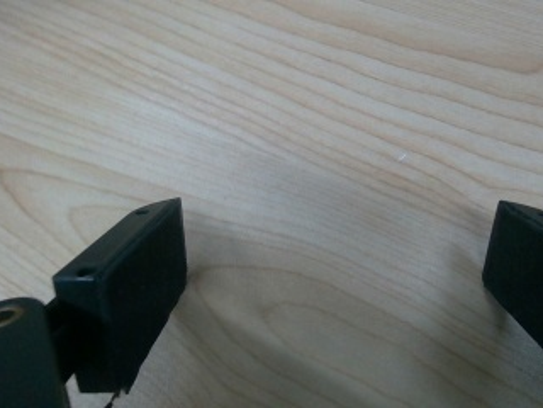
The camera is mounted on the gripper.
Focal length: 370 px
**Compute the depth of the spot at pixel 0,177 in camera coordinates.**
roughly 12.4 centimeters

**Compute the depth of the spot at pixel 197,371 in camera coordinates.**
roughly 9.3 centimeters

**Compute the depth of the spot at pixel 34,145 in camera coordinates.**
roughly 12.9 centimeters

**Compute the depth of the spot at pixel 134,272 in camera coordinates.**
roughly 7.0 centimeters

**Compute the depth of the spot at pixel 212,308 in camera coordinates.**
roughly 9.9 centimeters

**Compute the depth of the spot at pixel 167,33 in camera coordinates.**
roughly 15.1 centimeters

